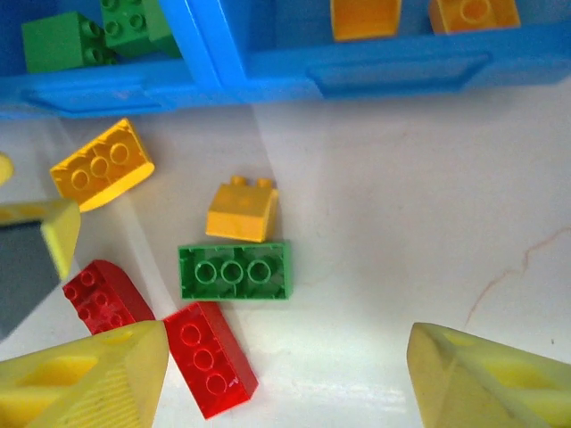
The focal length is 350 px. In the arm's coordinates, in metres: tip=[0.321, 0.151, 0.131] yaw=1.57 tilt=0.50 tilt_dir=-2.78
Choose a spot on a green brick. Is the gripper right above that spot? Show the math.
Green brick: pixel (252, 271)
Going straight down, the gripper lands at: (325, 269)
Offset right in the picture ≈ -0.039 m
Offset up in the picture ≈ 0.001 m
Picture right, in the arm's axes = (cos(yaw), sin(yaw)) = (cos(1.57), sin(1.57)) = (0.001, 1.000)
Picture up, in the arm's axes = (-sin(yaw), cos(yaw)) = (-1.000, 0.001)
Move = offset right * picture right + offset up * picture up = -0.039 * (0.001, 1.000) + 0.001 * (-1.000, 0.001) = (-0.001, -0.039) m
New position = tip + move = (0.321, 0.151) + (-0.001, -0.039) = (0.320, 0.112) m
Distance to move = sqrt((-0.001)^2 + (-0.039)^2) = 0.039 m
Lined up (within 0.02 m)? 0.039 >= 0.02, so no
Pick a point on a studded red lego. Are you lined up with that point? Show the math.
Studded red lego: pixel (211, 360)
Going straight down, the gripper lands at: (325, 269)
Offset right in the picture ≈ -0.065 m
Offset up in the picture ≈ -0.053 m
Picture right, in the arm's axes = (cos(yaw), sin(yaw)) = (cos(1.57), sin(1.57)) = (0.001, 1.000)
Picture up, in the arm's axes = (-sin(yaw), cos(yaw)) = (-1.000, 0.001)
Move = offset right * picture right + offset up * picture up = -0.065 * (0.001, 1.000) + (-0.053) * (-1.000, 0.001) = (0.053, -0.065) m
New position = tip + move = (0.321, 0.151) + (0.053, -0.065) = (0.374, 0.086) m
Distance to move = sqrt(0.053^2 + (-0.065)^2) = 0.084 m
Lined up (within 0.02 m)? 0.084 >= 0.02, so no
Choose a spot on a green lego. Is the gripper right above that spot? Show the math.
Green lego: pixel (66, 40)
Going straight down, the gripper lands at: (325, 269)
Offset right in the picture ≈ -0.147 m
Offset up in the picture ≈ 0.134 m
Picture right, in the arm's axes = (cos(yaw), sin(yaw)) = (cos(1.57), sin(1.57)) = (0.001, 1.000)
Picture up, in the arm's axes = (-sin(yaw), cos(yaw)) = (-1.000, 0.001)
Move = offset right * picture right + offset up * picture up = -0.147 * (0.001, 1.000) + 0.134 * (-1.000, 0.001) = (-0.134, -0.147) m
New position = tip + move = (0.321, 0.151) + (-0.134, -0.147) = (0.187, 0.004) m
Distance to move = sqrt((-0.134)^2 + (-0.147)^2) = 0.199 m
Lined up (within 0.02 m)? 0.199 >= 0.02, so no
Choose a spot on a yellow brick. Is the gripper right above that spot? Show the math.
Yellow brick: pixel (113, 162)
Going straight down, the gripper lands at: (325, 269)
Offset right in the picture ≈ -0.128 m
Offset up in the picture ≈ 0.064 m
Picture right, in the arm's axes = (cos(yaw), sin(yaw)) = (cos(1.57), sin(1.57)) = (0.001, 1.000)
Picture up, in the arm's axes = (-sin(yaw), cos(yaw)) = (-1.000, 0.001)
Move = offset right * picture right + offset up * picture up = -0.128 * (0.001, 1.000) + 0.064 * (-1.000, 0.001) = (-0.064, -0.128) m
New position = tip + move = (0.321, 0.151) + (-0.064, -0.128) = (0.257, 0.023) m
Distance to move = sqrt((-0.064)^2 + (-0.128)^2) = 0.143 m
Lined up (within 0.02 m)? 0.143 >= 0.02, so no
